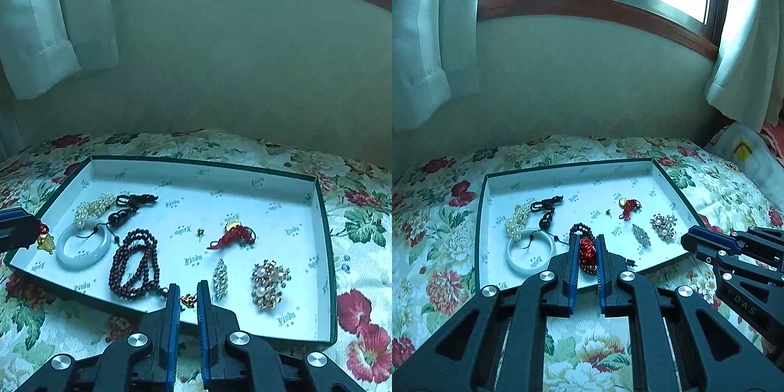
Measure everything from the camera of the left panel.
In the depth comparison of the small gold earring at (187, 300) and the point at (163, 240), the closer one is the small gold earring at (187, 300).
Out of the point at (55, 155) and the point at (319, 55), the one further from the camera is the point at (55, 155).
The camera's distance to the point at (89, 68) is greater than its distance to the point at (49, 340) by 24 centimetres.
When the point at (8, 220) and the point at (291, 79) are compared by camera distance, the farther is the point at (291, 79).
